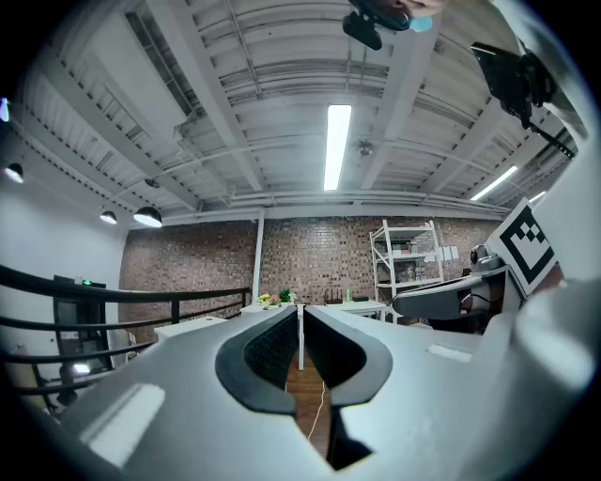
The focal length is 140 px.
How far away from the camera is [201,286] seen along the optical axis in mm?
2567

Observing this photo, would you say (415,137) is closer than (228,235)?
Yes

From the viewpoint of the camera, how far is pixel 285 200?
2.570 metres

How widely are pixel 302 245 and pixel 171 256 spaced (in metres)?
3.306

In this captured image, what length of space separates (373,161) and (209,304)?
3.895m

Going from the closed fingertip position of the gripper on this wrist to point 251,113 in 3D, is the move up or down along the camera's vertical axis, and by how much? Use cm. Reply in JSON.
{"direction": "up", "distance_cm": 154.8}

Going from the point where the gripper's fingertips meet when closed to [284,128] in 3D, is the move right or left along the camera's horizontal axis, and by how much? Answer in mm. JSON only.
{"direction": "left", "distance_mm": 241}

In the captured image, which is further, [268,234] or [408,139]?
[268,234]

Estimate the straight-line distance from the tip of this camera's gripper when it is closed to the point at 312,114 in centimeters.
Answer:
198.7

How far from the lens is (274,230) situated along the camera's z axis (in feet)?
9.228

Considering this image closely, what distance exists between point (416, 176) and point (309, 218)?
2.400m

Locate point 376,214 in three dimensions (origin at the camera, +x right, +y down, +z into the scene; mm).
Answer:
(1558, -497, 2765)

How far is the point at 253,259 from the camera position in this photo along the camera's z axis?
266.0 centimetres

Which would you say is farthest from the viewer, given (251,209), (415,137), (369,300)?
(251,209)

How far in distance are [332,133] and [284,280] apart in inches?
91.22

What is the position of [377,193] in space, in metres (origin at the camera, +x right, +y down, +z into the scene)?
(1.359, -0.822, 2.333)

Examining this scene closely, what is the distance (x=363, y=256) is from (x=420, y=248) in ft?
4.519

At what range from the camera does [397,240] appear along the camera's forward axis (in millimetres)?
2458

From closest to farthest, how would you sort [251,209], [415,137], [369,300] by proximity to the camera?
[415,137], [369,300], [251,209]

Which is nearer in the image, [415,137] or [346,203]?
[415,137]

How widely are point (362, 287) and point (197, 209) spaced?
4.002 meters

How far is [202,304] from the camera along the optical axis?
245.2 centimetres

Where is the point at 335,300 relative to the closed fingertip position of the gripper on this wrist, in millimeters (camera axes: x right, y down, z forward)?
(562, 1000, 2144)

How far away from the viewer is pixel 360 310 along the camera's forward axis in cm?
171.7

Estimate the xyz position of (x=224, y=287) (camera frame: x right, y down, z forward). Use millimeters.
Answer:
(-1541, 976, 2541)

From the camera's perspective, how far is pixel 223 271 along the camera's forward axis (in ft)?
8.636

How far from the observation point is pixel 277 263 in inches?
103.18
